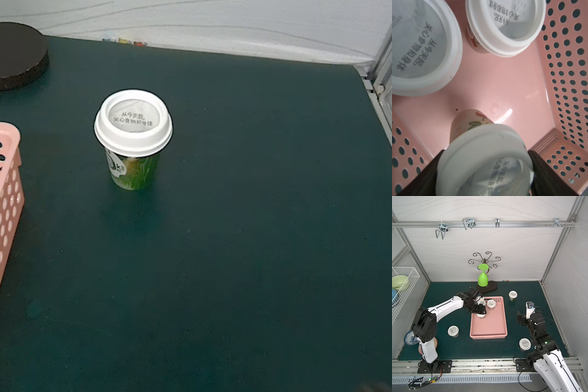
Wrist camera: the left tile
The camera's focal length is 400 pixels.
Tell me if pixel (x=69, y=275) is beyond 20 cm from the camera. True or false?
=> True.
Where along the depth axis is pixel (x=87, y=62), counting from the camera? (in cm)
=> 53.8 cm.
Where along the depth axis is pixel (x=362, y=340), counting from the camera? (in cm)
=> 37.0 cm.
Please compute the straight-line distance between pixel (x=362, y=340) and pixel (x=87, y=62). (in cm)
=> 44.1 cm.
